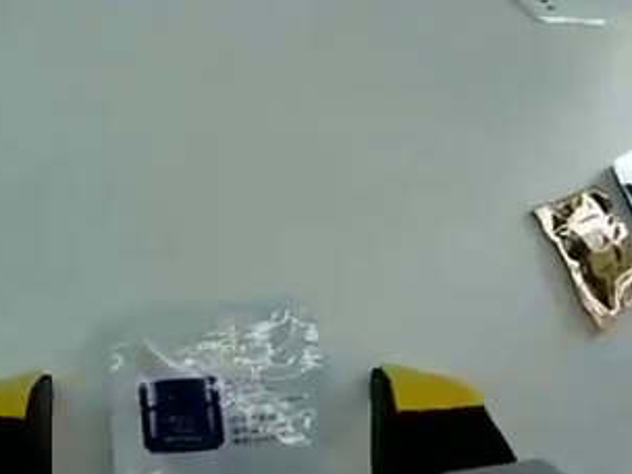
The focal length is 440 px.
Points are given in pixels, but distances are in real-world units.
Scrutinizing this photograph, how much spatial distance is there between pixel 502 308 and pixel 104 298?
0.469 ft

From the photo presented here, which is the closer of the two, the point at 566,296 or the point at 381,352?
the point at 381,352

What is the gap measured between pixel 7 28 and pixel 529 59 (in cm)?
33.3

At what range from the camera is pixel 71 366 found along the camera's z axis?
11.7 centimetres

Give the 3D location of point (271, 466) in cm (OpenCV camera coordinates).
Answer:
(-0.9, 6.8, 11.7)

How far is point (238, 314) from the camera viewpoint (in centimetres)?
13.8

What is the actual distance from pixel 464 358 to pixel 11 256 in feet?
0.537

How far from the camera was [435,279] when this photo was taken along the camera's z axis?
0.522 ft

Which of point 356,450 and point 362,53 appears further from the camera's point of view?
point 362,53

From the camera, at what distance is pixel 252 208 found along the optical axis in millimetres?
159

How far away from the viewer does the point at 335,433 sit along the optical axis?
0.126 m

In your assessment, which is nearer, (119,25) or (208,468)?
(208,468)

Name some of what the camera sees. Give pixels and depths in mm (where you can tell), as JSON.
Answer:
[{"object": "clear plastic sachet", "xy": [217, 406]}, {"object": "white table", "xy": [206, 46], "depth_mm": 200}, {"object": "gold foil packet", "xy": [593, 254]}]

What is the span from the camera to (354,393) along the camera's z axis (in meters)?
0.133

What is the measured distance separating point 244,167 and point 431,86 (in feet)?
0.372

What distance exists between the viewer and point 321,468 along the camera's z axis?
119 millimetres

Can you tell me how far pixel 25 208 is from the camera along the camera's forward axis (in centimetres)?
13.8

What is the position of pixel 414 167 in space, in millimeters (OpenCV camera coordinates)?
(43, -28, 184)
